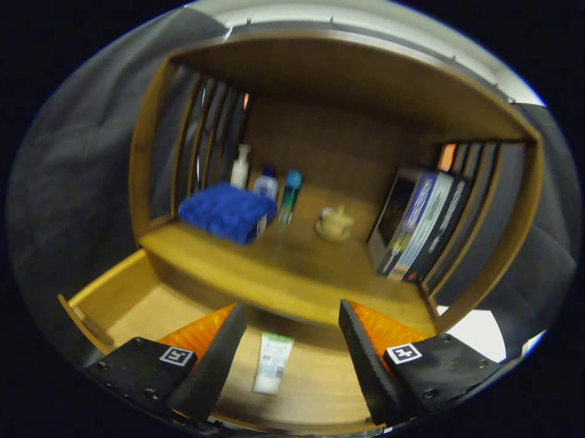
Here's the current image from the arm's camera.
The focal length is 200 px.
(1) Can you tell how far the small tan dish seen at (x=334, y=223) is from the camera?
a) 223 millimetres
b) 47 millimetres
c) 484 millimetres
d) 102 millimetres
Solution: c
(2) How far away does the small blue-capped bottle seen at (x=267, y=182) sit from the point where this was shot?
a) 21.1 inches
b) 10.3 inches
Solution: a
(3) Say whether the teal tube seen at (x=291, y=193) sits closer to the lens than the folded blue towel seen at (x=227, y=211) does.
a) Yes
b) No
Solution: b
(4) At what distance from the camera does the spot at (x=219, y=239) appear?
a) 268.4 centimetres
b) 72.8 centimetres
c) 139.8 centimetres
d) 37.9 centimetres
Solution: d
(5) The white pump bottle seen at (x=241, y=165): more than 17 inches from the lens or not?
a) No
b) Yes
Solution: b
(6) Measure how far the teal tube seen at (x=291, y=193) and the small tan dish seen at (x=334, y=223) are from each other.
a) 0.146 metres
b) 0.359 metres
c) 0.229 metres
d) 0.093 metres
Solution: a
